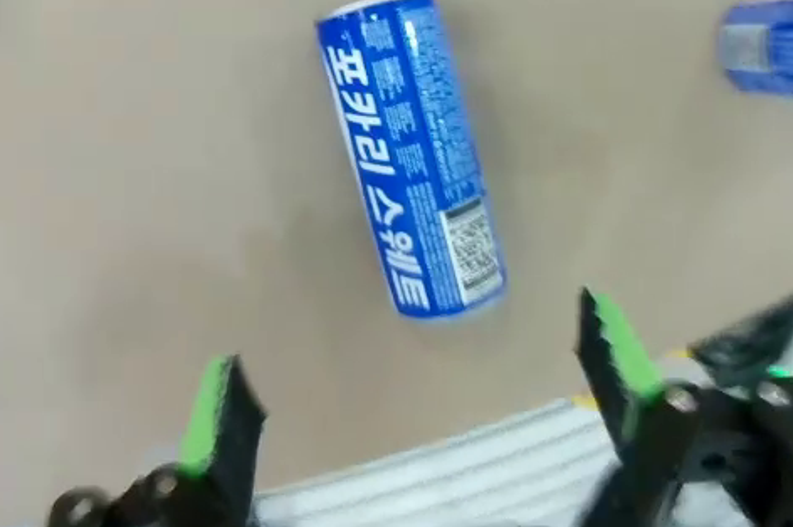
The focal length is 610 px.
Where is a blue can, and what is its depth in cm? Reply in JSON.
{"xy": [387, 56], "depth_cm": 22.5}
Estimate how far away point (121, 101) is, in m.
0.270
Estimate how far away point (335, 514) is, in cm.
47.9
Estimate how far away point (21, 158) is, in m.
0.271
